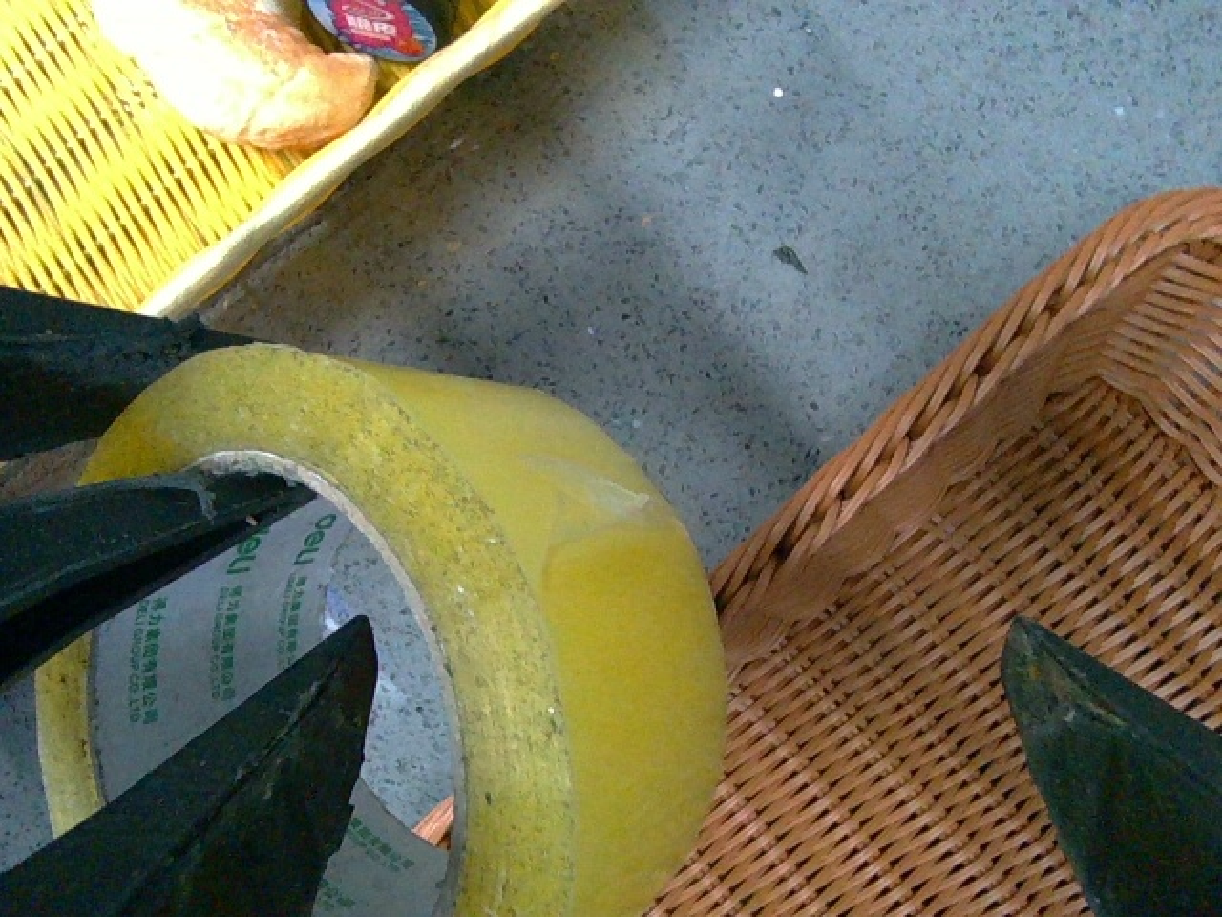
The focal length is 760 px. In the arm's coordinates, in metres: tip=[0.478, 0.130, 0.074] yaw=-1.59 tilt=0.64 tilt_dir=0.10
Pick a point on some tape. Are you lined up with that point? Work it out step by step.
Tape: pixel (548, 574)
Spot straight below the gripper: (671, 628)
Offset right in the image ≈ -0.015 m
Offset up in the image ≈ 0.008 m
Image right, in the arm's axes = (cos(yaw), sin(yaw)) = (cos(-1.59), sin(-1.59)) = (-0.019, -1.000)
Image up, in the arm's axes = (-sin(yaw), cos(yaw)) = (1.000, -0.019)
Move = offset right × image right + offset up × image up = -0.015 × (-0.019, -1.000) + 0.008 × (1.000, -0.019) = (0.008, 0.015) m
Target = tip + move = (0.478, 0.130) + (0.008, 0.015) = (0.486, 0.145) m
Distance to move = √(0.008² + 0.015²) = 0.017 m
Lined up (within 0.02 m)? 0.017 < 0.02, so yes
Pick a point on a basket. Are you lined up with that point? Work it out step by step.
Basket: pixel (1041, 482)
Spot straight below the gripper: (671, 628)
Offset right in the image ≈ 0.115 m
Offset up in the image ≈ 0.035 m
Image right, in the arm's axes = (cos(yaw), sin(yaw)) = (cos(-1.59), sin(-1.59)) = (-0.019, -1.000)
Image up, in the arm's axes = (-sin(yaw), cos(yaw)) = (1.000, -0.019)
Move = offset right × image right + offset up × image up = 0.115 × (-0.019, -1.000) + 0.035 × (1.000, -0.019) = (0.033, -0.116) m
Target = tip + move = (0.478, 0.130) + (0.033, -0.116) = (0.511, 0.014) m
Distance to move = √(0.033² + (-0.116)²) = 0.121 m
Lined up (within 0.02 m)? 0.121 ≥ 0.02, so no
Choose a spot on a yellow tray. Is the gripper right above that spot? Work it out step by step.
Yellow tray: pixel (134, 211)
Spot straight below the gripper: (671, 628)
Offset right in the image ≈ -0.201 m
Offset up in the image ≈ 0.133 m
Image right, in the arm's axes = (cos(yaw), sin(yaw)) = (cos(-1.59), sin(-1.59)) = (-0.019, -1.000)
Image up, in the arm's axes = (-sin(yaw), cos(yaw)) = (1.000, -0.019)
Move = offset right × image right + offset up × image up = -0.201 × (-0.019, -1.000) + 0.133 × (1.000, -0.019) = (0.137, 0.198) m
Target = tip + move = (0.478, 0.130) + (0.137, 0.198) = (0.615, 0.328) m
Distance to move = √(0.137² + 0.198²) = 0.241 m
Lined up (within 0.02 m)? 0.241 ≥ 0.02, so no
